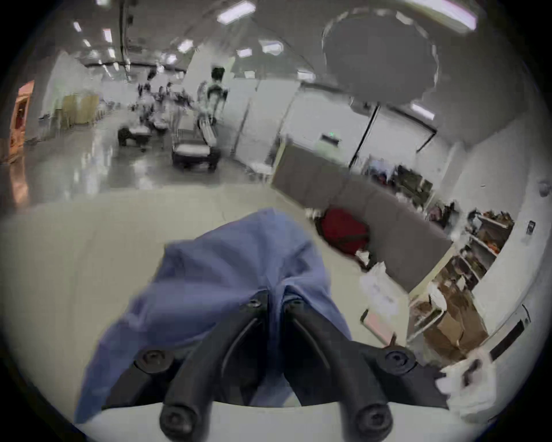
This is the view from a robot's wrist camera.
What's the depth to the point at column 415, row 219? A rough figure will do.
About 58cm.
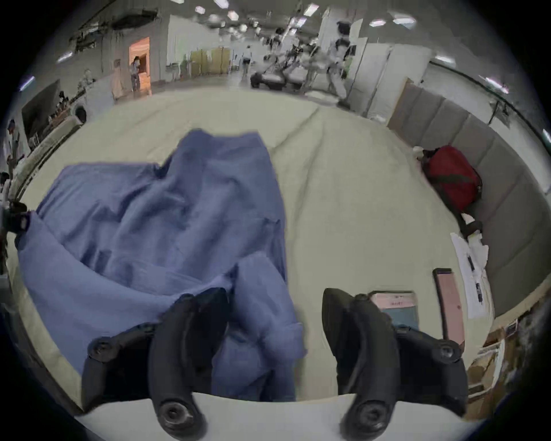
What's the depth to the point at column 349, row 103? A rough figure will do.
About 177cm.
